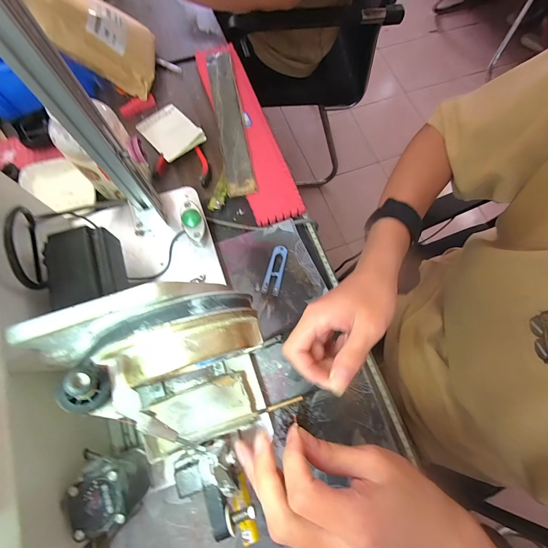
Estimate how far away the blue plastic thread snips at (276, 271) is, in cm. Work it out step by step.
Edges: (282, 245), (271, 294)
Real size: about 7.0 cm
Apparent size = sqrt((282 - 271)^2 + (294 - 245)^2) = 50 px
Focal length: about 290 px
Depth = focal length * real size / apparent size = 290 * 7.0 / 50 = 40.6 cm
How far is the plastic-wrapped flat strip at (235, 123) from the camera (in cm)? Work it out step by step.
Edges: (218, 51), (243, 195)
Real size: about 23.1 cm
Apparent size = sqrt((243 - 218)^2 + (195 - 51)^2) = 146 px
Depth = focal length * real size / apparent size = 290 * 23.1 / 146 = 45.9 cm
